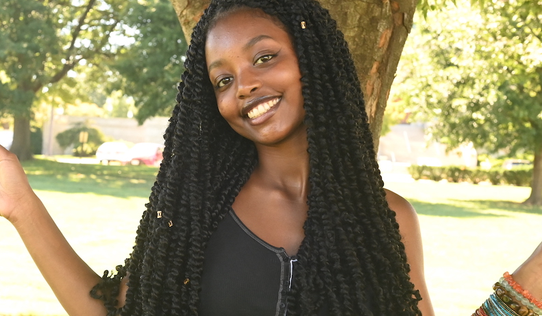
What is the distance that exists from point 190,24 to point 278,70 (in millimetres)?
1352

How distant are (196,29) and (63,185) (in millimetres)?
21460

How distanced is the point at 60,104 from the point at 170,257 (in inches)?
1505

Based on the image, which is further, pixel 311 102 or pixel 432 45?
pixel 432 45

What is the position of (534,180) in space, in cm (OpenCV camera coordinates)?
(875, 74, 2538)

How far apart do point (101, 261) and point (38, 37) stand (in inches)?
702

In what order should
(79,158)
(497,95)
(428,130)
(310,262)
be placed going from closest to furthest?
1. (310,262)
2. (497,95)
3. (428,130)
4. (79,158)

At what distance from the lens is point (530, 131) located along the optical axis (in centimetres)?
2367

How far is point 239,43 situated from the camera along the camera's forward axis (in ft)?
6.80

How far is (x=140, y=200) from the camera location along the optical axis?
2006 centimetres

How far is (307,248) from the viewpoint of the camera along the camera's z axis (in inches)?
81.3

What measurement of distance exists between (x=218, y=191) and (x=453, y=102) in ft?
72.7

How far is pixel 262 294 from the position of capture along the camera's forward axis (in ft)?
6.39

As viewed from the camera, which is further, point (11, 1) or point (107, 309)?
point (11, 1)

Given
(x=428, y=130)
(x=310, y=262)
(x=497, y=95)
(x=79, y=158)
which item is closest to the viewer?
(x=310, y=262)

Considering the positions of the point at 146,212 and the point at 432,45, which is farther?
the point at 432,45

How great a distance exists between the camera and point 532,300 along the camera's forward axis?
2.26m

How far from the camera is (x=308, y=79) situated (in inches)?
84.5

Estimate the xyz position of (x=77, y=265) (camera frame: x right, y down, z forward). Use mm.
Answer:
(-582, 324, 2200)

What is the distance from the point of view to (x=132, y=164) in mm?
35928

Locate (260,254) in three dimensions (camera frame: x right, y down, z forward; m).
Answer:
(-0.03, 0.26, 2.00)

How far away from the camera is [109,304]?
215cm

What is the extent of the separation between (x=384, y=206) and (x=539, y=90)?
22.4m
